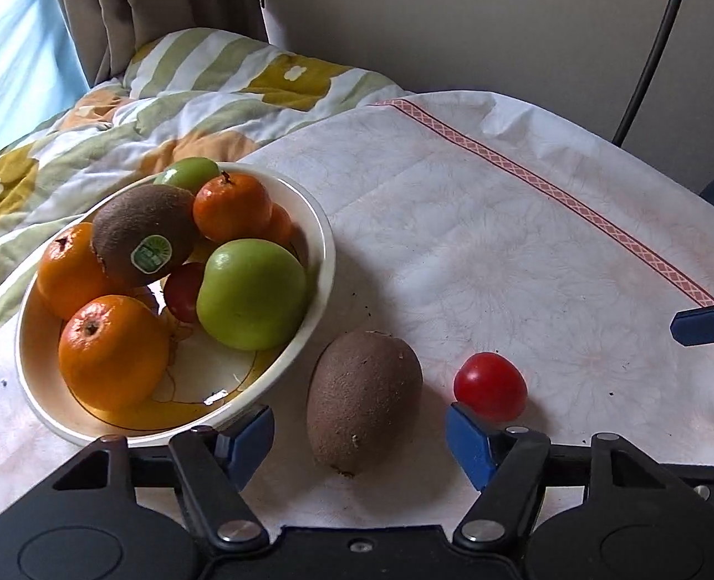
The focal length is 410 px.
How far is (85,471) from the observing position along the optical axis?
7.5 centimetres

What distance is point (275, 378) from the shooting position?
0.165 m

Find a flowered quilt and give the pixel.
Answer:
(91,117)

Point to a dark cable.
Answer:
[655, 45]

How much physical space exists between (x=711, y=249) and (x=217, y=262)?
12.45 inches

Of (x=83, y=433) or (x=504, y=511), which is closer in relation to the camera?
(x=504, y=511)

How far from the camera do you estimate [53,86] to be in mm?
962

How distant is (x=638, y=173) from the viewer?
9.61 inches

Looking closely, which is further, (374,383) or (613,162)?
(613,162)

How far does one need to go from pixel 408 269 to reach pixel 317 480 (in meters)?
0.133

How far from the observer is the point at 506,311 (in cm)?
22.6

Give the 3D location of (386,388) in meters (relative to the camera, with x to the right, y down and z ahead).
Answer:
(0.010, 0.034, 0.142)

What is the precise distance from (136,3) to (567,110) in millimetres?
1085

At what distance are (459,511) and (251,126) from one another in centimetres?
68.1

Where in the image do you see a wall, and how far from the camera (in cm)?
(479, 5), 68.3 cm

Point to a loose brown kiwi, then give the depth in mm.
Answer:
[365,402], 138 mm

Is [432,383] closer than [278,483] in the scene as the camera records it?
No

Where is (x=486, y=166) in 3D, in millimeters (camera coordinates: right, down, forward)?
(104, -101, 313)

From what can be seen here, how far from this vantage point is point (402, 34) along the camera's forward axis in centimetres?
87.1

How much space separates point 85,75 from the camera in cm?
93.9

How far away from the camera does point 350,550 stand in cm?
5.6

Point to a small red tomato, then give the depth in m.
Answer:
(489,385), 0.173 m

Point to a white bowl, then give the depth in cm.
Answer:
[320,243], 21.6 cm
